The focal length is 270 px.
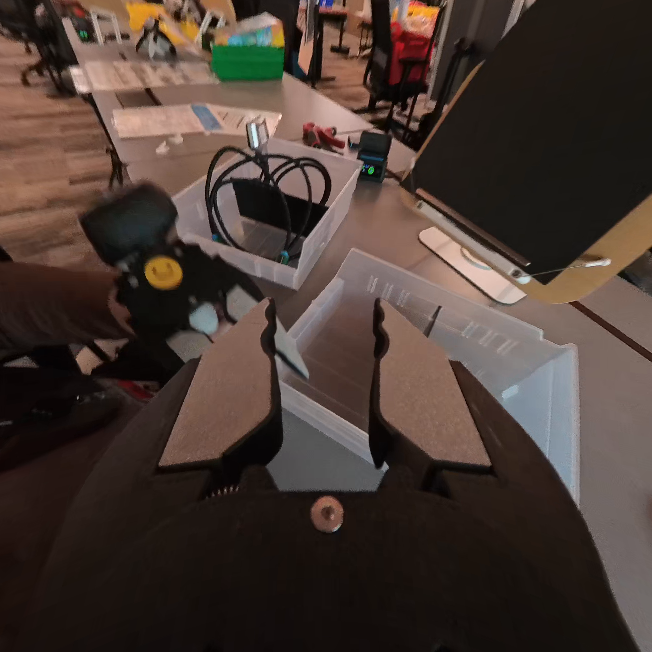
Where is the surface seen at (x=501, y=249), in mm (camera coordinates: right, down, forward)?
(254, -111, 396)

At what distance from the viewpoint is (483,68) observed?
0.41m

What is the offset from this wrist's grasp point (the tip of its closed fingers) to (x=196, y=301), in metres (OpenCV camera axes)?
(-0.104, -0.006, 0.067)

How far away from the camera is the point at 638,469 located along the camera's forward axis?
1.078ft

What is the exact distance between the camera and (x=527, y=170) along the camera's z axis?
0.38 m

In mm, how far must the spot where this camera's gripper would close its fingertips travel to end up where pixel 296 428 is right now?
217

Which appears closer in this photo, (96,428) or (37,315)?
(37,315)

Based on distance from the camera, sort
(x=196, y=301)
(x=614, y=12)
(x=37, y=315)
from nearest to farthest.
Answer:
(x=196, y=301), (x=37, y=315), (x=614, y=12)

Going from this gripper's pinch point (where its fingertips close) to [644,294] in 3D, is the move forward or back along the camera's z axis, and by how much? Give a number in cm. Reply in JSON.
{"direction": "forward", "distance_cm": 37.1}

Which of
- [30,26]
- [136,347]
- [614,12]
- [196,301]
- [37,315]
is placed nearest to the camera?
[196,301]

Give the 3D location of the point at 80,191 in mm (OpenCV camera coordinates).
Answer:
(-1672, -920, 1864)

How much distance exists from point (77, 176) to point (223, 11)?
156.9 centimetres

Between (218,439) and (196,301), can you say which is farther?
(196,301)

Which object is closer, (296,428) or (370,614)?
(370,614)

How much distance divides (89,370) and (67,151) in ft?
7.28

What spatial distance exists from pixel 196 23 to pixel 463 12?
151.3cm

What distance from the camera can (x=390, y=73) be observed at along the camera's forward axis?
2.21 meters

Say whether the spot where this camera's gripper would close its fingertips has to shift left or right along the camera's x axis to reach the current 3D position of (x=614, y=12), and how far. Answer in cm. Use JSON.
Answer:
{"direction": "right", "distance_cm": 35.7}

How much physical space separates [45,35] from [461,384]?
15.435 feet

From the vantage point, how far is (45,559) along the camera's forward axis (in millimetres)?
228

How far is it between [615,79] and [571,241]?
0.637ft

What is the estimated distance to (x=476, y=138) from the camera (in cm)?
41.5

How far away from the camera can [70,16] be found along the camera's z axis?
152.5 cm

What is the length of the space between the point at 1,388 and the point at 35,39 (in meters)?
4.37

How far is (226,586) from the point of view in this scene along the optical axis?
1.63 inches

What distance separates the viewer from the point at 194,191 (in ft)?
1.39

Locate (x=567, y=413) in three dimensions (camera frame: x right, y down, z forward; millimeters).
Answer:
(227, 82, 257)
